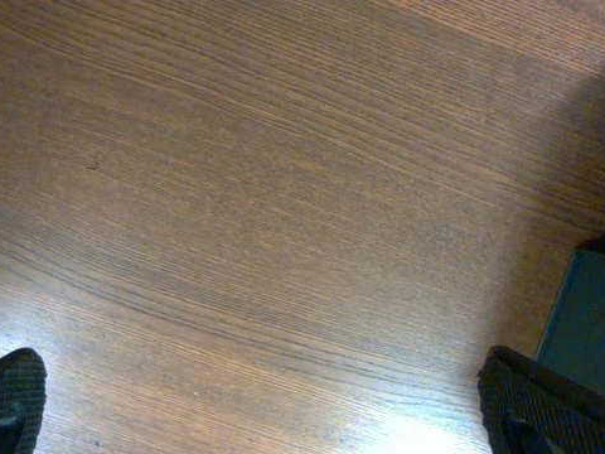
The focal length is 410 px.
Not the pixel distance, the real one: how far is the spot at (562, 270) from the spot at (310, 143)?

Estimated: 21.2 cm.

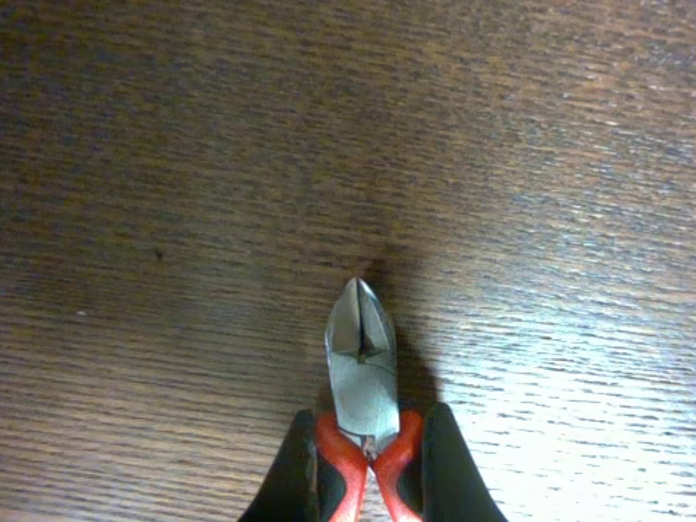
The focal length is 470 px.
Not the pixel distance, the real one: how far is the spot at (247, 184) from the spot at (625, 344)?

Estimated: 8.0 cm.

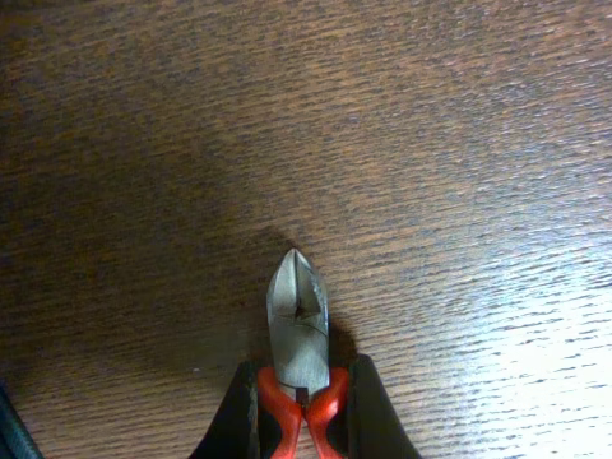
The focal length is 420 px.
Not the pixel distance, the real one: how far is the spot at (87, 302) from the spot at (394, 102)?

Estimated: 8.3 cm.

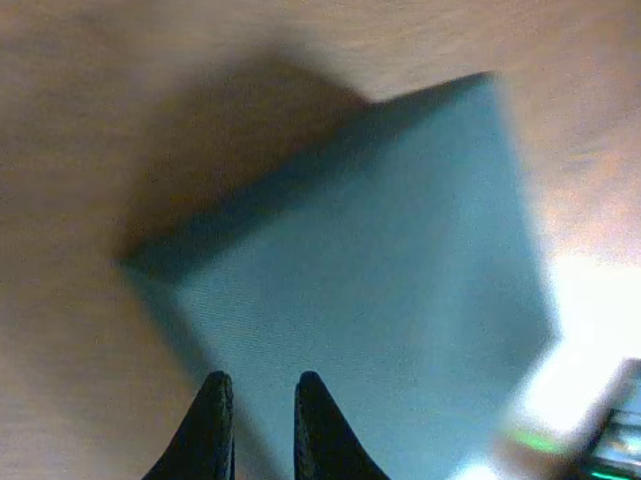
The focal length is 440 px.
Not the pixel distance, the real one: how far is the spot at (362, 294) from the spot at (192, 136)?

Estimated: 12.1 cm.

